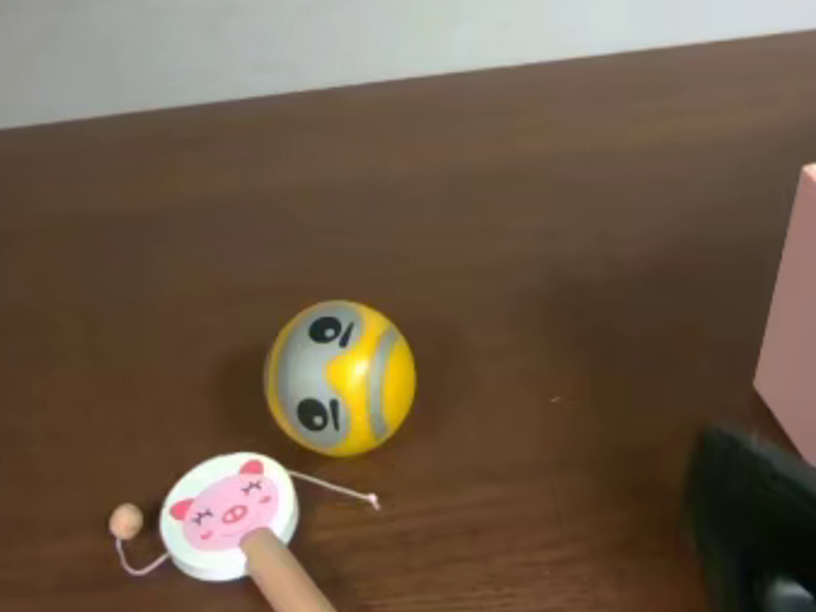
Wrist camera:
### How much do the fingers need to go left or right to get in line with the pig-faced rattle drum at (x=228, y=516) (centimetres)?
3.2 cm left

### From the fingertips, how would one move along the gripper's axes to arrive at the wooden handle at (x=282, y=589) (centimetres)?
1.2 cm left, 15.3 cm down, 10.0 cm forward

### The yellow face ball at (x=342, y=359) within 10 cm of the fingers' ends?
no

### How much should the hand move up or down, in its own frame, to line up with the pig-faced rattle drum at (x=228, y=516) (centimetres)?
15.4 cm down

